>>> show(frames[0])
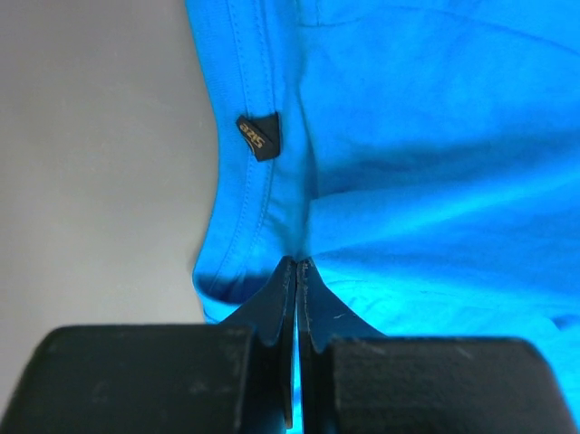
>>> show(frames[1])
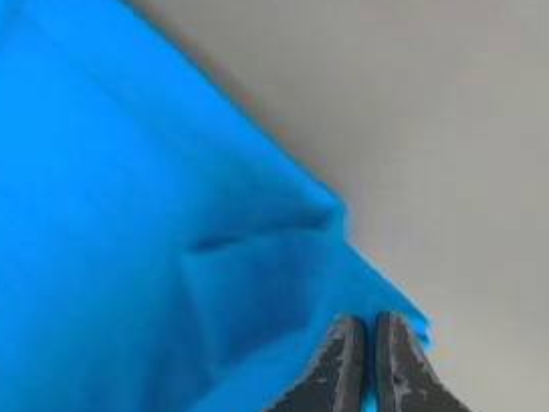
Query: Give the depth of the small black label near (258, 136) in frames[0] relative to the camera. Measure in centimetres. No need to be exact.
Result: 13 cm
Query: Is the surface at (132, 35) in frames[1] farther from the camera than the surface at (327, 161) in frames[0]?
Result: yes
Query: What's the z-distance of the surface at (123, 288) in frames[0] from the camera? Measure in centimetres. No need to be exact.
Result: 18 cm
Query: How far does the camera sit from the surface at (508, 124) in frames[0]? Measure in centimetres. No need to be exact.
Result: 14 cm
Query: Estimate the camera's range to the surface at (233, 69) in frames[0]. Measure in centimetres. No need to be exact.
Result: 12 cm
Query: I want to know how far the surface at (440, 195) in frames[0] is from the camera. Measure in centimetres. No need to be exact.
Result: 15 cm
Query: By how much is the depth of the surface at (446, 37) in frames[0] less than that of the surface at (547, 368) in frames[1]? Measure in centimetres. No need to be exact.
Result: 10 cm
